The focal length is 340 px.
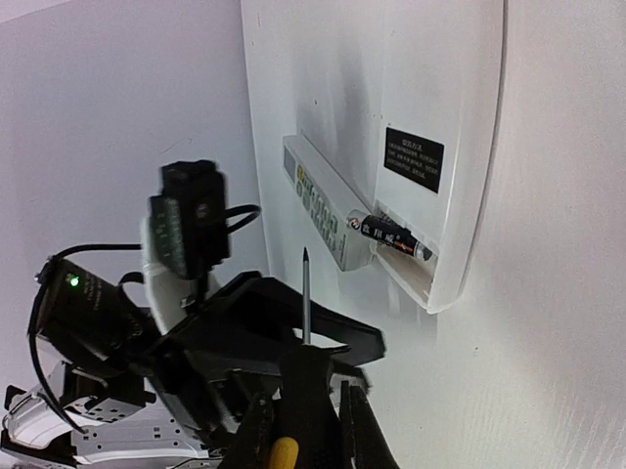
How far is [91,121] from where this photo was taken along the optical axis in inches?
19.96

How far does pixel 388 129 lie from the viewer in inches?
5.10

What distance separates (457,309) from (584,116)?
0.300 ft

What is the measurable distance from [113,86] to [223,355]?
0.59 meters

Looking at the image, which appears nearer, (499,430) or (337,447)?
(337,447)

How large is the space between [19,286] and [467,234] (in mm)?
727

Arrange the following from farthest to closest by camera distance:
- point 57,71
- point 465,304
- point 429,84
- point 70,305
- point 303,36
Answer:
point 57,71
point 303,36
point 70,305
point 465,304
point 429,84

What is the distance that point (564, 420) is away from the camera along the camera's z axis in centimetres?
7.5

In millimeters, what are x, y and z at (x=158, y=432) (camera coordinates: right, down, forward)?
(-200, 268, 374)

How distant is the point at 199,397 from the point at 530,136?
6.94 inches

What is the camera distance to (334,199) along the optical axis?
204 mm

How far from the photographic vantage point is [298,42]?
0.875 feet

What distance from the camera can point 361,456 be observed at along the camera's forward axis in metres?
0.06

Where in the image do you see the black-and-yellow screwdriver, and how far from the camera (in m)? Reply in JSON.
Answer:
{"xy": [308, 390], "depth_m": 0.086}

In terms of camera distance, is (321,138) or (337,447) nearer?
(337,447)

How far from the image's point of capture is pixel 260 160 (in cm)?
53.8

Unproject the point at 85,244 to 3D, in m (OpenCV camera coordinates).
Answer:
(-0.402, 0.018, 0.524)

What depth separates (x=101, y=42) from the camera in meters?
0.49
